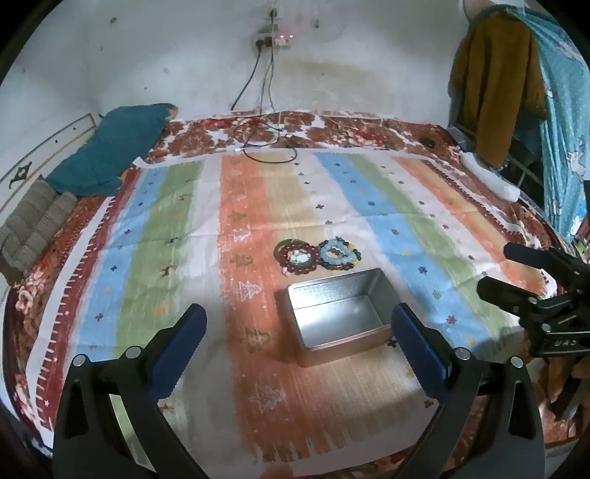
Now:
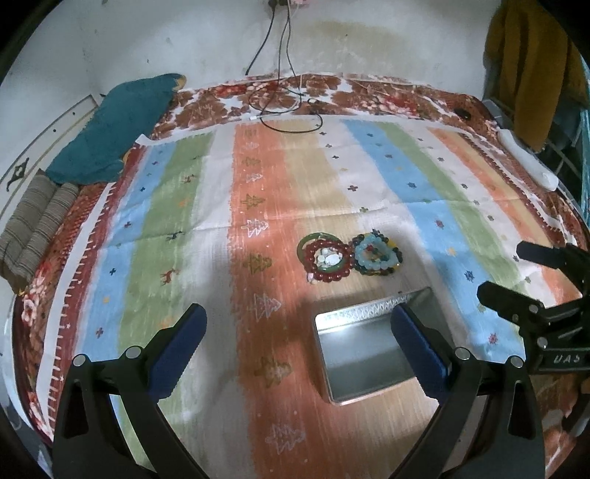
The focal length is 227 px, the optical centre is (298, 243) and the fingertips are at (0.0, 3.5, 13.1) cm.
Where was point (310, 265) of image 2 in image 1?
[284, 262]
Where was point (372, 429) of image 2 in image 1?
[345, 391]
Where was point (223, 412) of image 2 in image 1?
[211, 376]
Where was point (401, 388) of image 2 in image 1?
[367, 354]
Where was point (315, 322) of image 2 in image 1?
[289, 295]
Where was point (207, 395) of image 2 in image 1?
[197, 362]
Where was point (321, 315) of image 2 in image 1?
[292, 287]
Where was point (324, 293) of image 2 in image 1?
[296, 281]
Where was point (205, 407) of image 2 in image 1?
[195, 373]
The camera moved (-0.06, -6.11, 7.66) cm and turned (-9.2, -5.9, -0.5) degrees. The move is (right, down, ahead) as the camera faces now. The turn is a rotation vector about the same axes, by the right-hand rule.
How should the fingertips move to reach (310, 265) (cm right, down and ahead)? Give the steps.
Same point in image 1: (284, 262)
Lens distortion: small
With the camera's turn undone = (284, 262) rotated by (9.2, 5.9, 0.5) degrees = (307, 225)
Disparity in y = 225 - 265 = -40 px
Pixels from centre = 225 - 243 = -18 px
Depth = (focal length * move down - pixels from centre * move ahead) / disparity = (227 * (-6.11) - (-18) * 7.66) / (-40) = (-1386.97 - (-137.88)) / (-40) = -1249.09 / (-40) = 31.2 cm
Right of the camera = (x - centre x) * depth / focal length = (310 - 298) * 31.2 / 227 = 1.6 cm
Down from the camera = (y - centre y) * depth / focal length = (265 - 243) * 31.2 / 227 = 3.0 cm
From the fingertips = (right, down, depth) - fingertips = (1.6, 3.0, 31.2) - (0.0, 3.5, 13.1) = (1.6, -0.5, 18.1) cm
Would closing now pinch that exact spot? no
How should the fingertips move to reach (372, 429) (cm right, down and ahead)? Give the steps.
Same point in image 1: (345, 391)
Lens distortion: too large to triangulate
Depth by eye ~ 17.7 cm
Right of the camera ~ 8.1 cm
Down from the camera ~ 20.5 cm
From the fingertips = (right, down, depth) - fingertips = (8.1, 20.5, 17.7) - (0.0, 3.5, 13.1) = (8.1, 17.0, 4.6) cm
Would closing now pinch that exact spot? no
